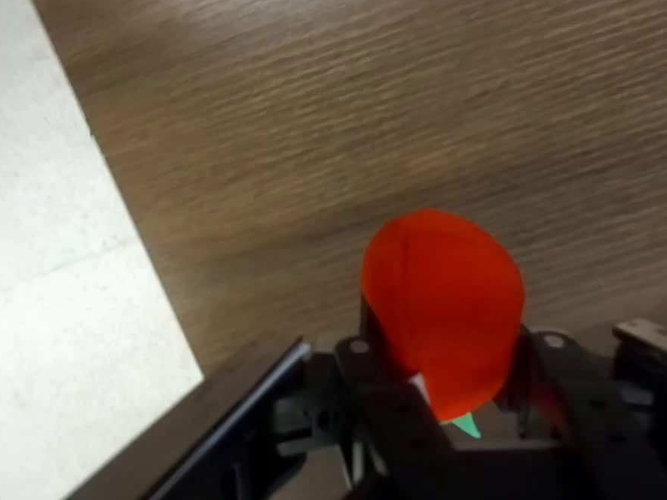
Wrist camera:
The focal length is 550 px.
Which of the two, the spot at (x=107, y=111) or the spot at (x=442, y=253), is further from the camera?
I think the spot at (x=107, y=111).
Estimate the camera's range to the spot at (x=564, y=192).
19.3 centimeters from the camera.
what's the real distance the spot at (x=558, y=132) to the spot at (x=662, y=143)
The distance is about 3.4 centimeters.
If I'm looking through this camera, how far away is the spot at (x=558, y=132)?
I'd estimate 18.7 centimeters.
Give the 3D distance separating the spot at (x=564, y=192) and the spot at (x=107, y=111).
Approximately 17.0 centimeters.
